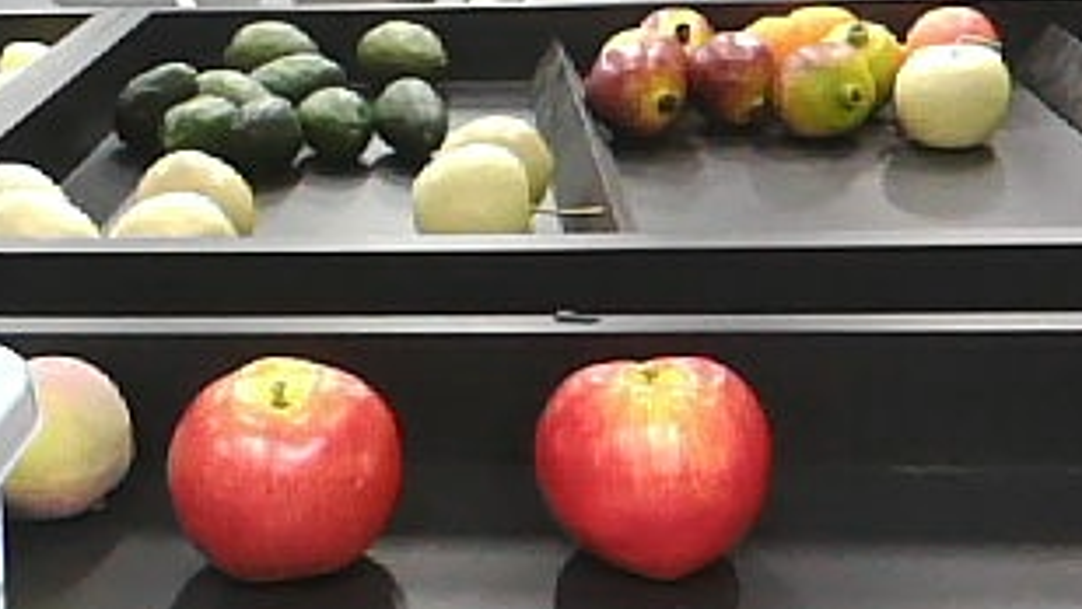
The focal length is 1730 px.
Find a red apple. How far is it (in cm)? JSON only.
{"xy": [288, 446], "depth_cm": 69.6}
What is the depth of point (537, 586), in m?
0.727
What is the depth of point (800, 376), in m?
0.807
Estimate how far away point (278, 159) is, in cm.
129.6
